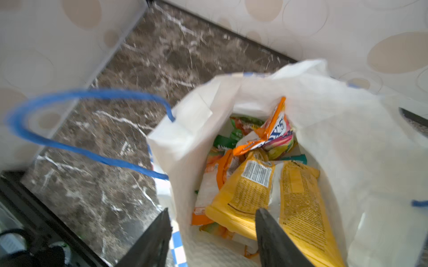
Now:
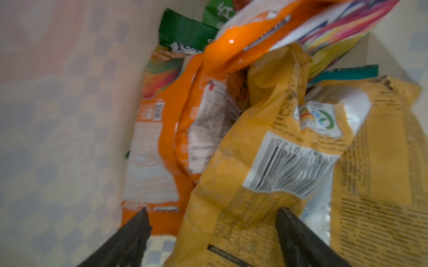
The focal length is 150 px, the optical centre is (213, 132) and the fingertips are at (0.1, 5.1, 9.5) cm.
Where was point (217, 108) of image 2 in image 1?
[236, 165]
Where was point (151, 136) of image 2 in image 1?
[213, 175]
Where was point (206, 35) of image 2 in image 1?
[231, 142]
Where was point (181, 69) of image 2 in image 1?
[223, 154]
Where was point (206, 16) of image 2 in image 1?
[231, 135]
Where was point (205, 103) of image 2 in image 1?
[232, 163]
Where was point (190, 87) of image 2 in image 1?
[227, 158]
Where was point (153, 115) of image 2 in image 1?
[213, 169]
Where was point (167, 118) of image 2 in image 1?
[219, 168]
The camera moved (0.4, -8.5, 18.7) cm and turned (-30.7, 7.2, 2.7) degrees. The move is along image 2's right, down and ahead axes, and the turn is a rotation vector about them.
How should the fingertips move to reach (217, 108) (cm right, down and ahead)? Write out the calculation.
Match in image 1: (236, 165)
Lens distortion: small, but non-square pixels can throw off triangulation
Depth ~ 10.0 cm
Right of the camera = (x - centre x) * depth / focal length = (217 - 213) * 10.0 / 150 = 0.3 cm
Down from the camera = (y - centre y) * depth / focal length = (108 - 132) * 10.0 / 150 = -1.6 cm
Offset = (right, down, depth) - fingertips = (0.3, -1.6, 10.0) - (0.1, 5.1, 9.5) = (0.2, -6.7, 0.5) cm
Between the fingers? no
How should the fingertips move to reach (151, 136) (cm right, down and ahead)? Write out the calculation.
Match in image 1: (213, 175)
Lens distortion: small, but non-square pixels can throw off triangulation
Depth ~ 10.4 cm
Right of the camera = (x - centre x) * depth / focal length = (151 - 213) * 10.4 / 150 = -4.3 cm
Down from the camera = (y - centre y) * depth / focal length = (136 - 132) * 10.4 / 150 = 0.3 cm
Offset = (right, down, depth) - fingertips = (-4.3, 0.3, 10.4) - (0.1, 5.1, 9.5) = (-4.4, -4.8, 0.9) cm
Between the fingers? no
